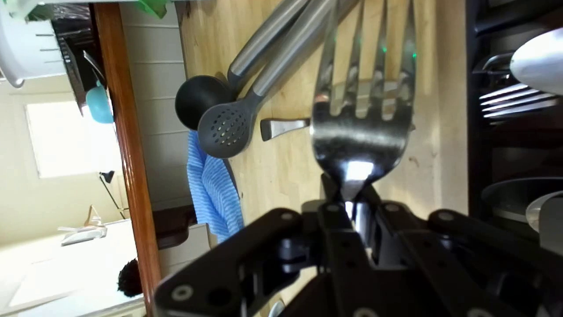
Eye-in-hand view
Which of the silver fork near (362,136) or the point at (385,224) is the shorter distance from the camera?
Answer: the point at (385,224)
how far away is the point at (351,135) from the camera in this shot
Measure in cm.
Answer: 13.8 centimeters
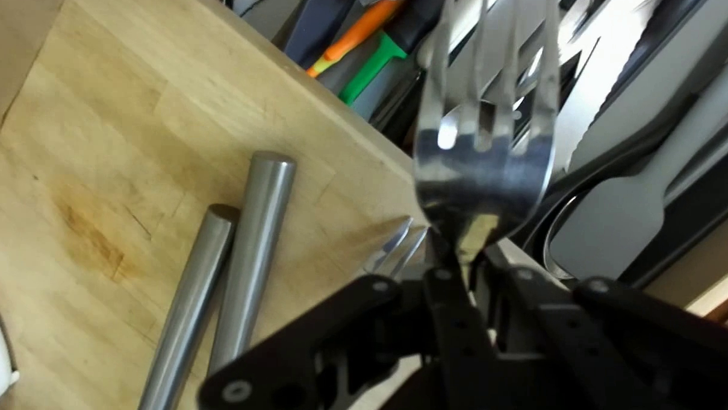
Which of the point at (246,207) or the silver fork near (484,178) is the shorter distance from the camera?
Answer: the silver fork near (484,178)
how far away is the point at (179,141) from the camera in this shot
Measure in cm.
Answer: 25.0 centimeters
